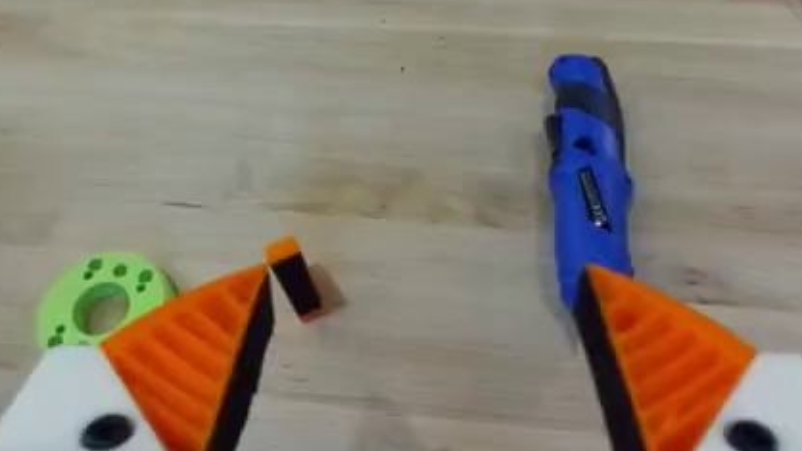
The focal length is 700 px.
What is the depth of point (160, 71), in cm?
58.9
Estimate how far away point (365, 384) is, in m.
0.452
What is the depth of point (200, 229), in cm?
51.4
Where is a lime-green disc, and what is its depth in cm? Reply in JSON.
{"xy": [114, 271], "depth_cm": 48.3}
